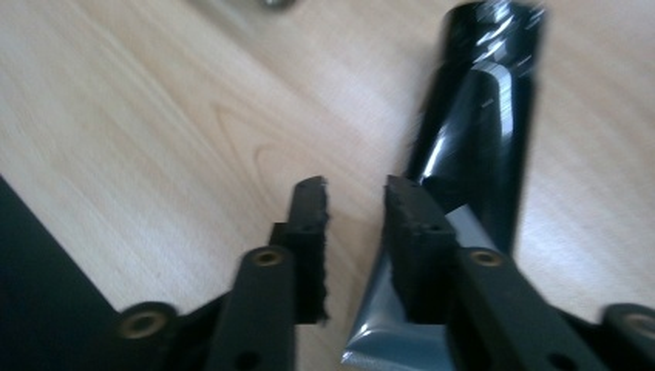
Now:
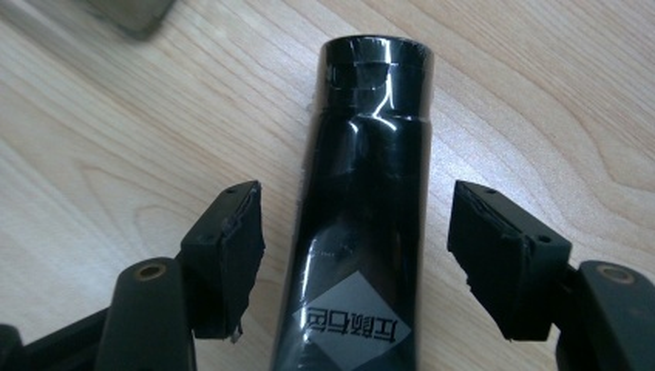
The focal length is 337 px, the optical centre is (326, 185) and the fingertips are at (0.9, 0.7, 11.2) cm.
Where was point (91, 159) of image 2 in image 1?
[225, 104]
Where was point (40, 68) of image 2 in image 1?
[196, 27]
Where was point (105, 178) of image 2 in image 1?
[234, 120]
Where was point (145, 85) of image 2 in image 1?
[278, 45]
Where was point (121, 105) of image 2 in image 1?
[257, 59]
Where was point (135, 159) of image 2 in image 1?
[260, 106]
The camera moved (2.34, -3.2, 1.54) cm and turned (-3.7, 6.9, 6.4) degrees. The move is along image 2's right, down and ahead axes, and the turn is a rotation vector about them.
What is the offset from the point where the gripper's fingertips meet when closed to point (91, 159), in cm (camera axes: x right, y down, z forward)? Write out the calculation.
Match in image 1: (225, 104)
Lens distortion: small
Without the rotation = (225, 104) rotated by (3.7, -6.9, -6.4) degrees = (166, 91)
Parallax in x = 166 − 91 = 75 px
Pixels from centre = 166 − 326 = -160 px
Depth = (focal length × move right − pixels from centre × move ahead) / parallax = (337 × 2.34 − (-160) × 1.54) / 75 = (788.58 − (-246.4)) / 75 = 1034.98 / 75 = 13.8 cm
Right of the camera = (x − centre x) × depth / focal length = (91 − 326) × 13.8 / 337 = -9.6 cm
Down from the camera = (y − centre y) × depth / focal length = (159 − 185) × 13.8 / 337 = -1.1 cm
From the fingertips = (right, down, depth) − fingertips = (-9.6, -1.1, 13.8) − (0.9, 0.7, 11.2) = (-10.5, -1.8, 2.6) cm
Between the fingers? no
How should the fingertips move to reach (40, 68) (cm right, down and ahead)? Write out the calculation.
Match in image 1: (196, 27)
Lens distortion: small
Without the rotation = (196, 27) rotated by (3.7, -6.9, -6.4) degrees = (121, 8)
Parallax in x = 121 − 40 = 81 px
Pixels from centre = 121 − 326 = -205 px
Depth = (focal length × move right − pixels from centre × move ahead) / parallax = (337 × 2.34 − (-205) × 1.54) / 81 = (788.58 − (-315.7)) / 81 = 1104.28 / 81 = 13.6 cm
Right of the camera ≈ -11.7 cm
Down from the camera ≈ -4.7 cm
From the fingertips = (right, down, depth) − fingertips = (-11.7, -4.7, 13.6) − (0.9, 0.7, 11.2) = (-12.6, -5.4, 2.4) cm
Between the fingers? no
